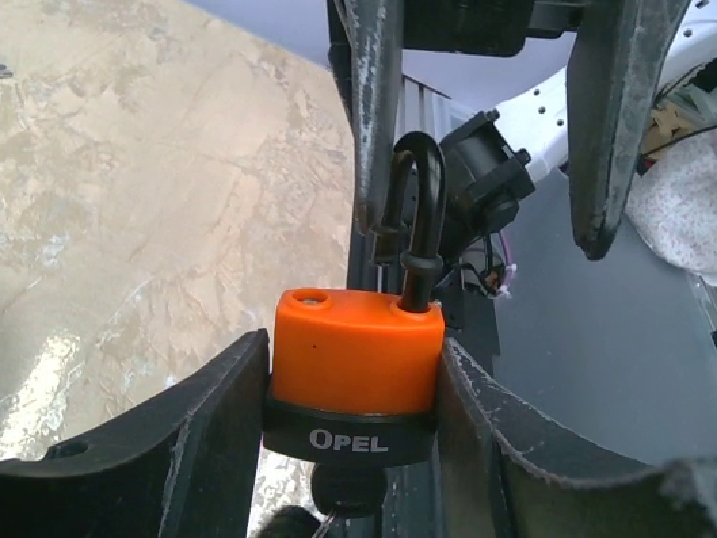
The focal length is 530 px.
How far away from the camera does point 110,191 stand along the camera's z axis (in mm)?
427

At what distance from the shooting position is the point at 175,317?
0.39 m

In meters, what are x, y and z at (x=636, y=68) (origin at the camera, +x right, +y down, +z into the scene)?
(0.055, -0.040, 0.102)

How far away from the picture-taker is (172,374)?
1.211 ft

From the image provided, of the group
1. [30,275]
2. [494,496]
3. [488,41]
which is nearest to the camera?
[494,496]

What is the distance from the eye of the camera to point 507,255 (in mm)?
590

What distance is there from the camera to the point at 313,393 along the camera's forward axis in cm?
13.2

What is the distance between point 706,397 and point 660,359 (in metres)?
0.07

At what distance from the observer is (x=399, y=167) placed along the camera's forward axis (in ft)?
0.42

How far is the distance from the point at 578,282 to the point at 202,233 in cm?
44.6

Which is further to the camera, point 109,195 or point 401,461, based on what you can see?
point 109,195

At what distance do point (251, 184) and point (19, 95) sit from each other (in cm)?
19.8

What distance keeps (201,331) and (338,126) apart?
312mm

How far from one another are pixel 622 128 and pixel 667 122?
0.93m

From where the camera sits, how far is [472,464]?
8.6cm

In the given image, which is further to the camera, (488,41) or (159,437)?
(488,41)

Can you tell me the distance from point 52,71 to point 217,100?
0.14 m

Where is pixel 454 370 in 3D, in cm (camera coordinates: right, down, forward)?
(2.1, 2.2, 11.4)

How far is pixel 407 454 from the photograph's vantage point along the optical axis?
0.13m

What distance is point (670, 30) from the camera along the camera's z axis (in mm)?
100

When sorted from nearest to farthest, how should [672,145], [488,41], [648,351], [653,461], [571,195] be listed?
[571,195] < [488,41] < [653,461] < [648,351] < [672,145]

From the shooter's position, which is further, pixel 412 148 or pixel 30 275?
pixel 30 275

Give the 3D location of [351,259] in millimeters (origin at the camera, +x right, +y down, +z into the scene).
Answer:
(-6, -9, 503)
